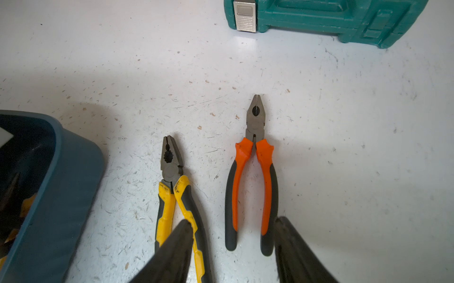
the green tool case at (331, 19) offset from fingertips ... 12cm right; 13cm up; 19cm forward
